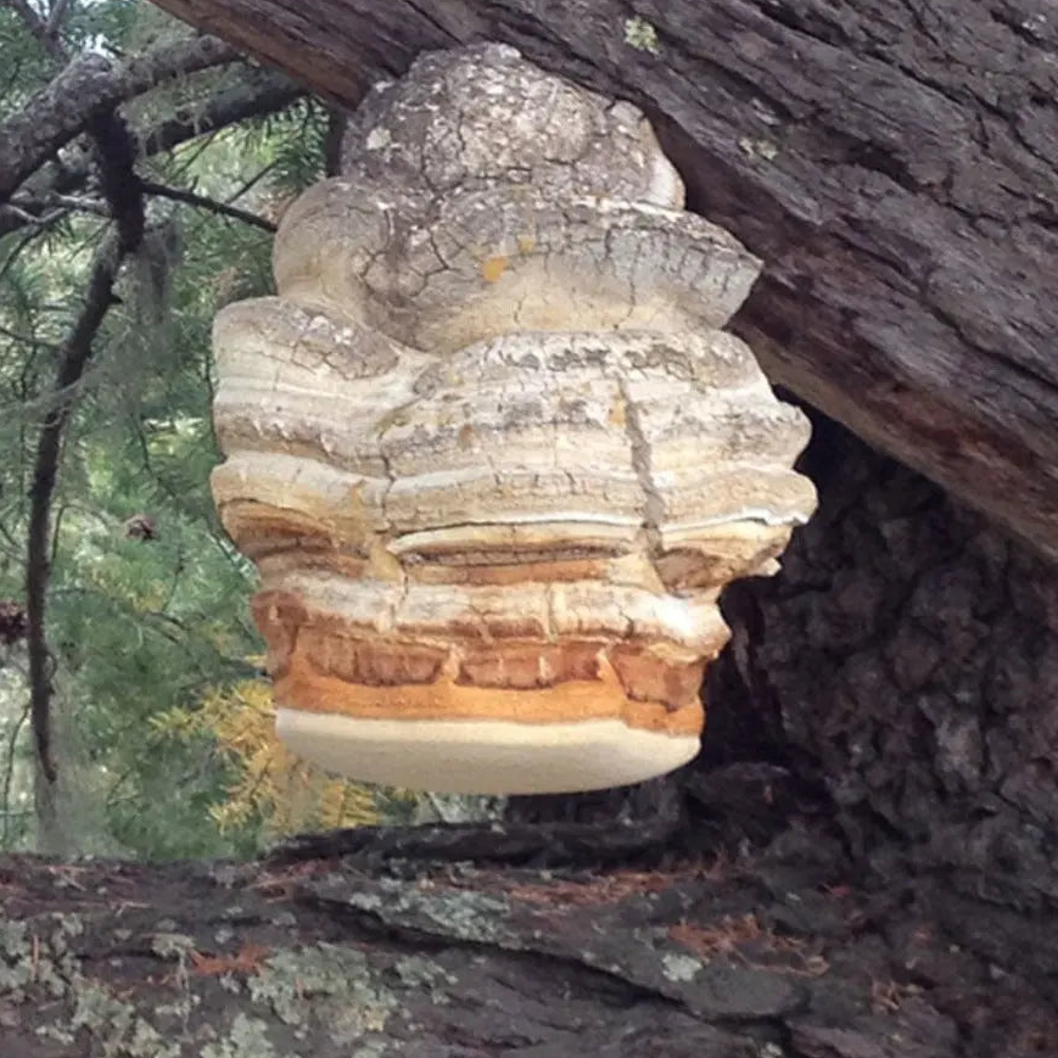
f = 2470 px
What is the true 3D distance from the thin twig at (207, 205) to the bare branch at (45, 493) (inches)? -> 9.4 in.
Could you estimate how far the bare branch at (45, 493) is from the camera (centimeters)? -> 166.2 cm.
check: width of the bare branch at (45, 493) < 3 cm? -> Yep.
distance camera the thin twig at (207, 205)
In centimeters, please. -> 156.3 cm.
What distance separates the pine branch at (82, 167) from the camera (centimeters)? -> 167.2 cm.
